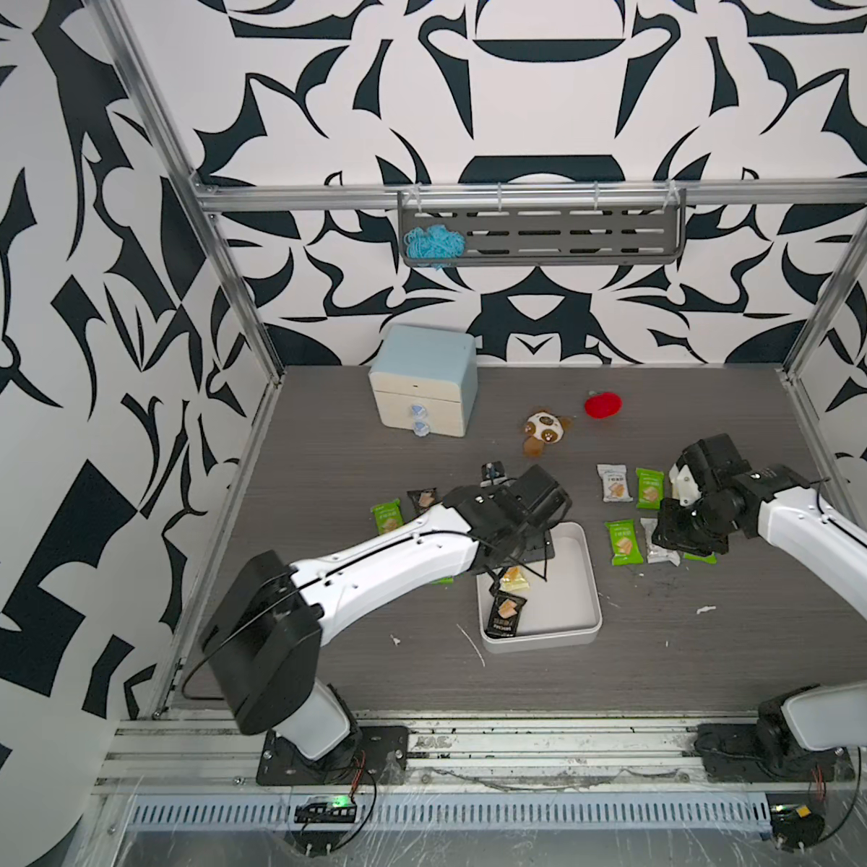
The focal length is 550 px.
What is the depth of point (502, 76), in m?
0.81
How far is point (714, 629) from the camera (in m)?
0.87
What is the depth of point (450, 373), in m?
1.00
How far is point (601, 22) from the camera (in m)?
0.76
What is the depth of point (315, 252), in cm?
103.6
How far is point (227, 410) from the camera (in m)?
1.09
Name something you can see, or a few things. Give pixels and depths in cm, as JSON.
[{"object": "green cookie packet", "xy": [622, 533], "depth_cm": 95.5}, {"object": "brown white plush toy", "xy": [543, 427], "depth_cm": 108.2}, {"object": "blue crochet item", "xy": [437, 244], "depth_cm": 92.5}, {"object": "red plush heart", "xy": [605, 405], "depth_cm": 114.0}]
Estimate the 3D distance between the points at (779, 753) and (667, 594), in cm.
27.1
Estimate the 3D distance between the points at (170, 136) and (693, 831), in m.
1.24
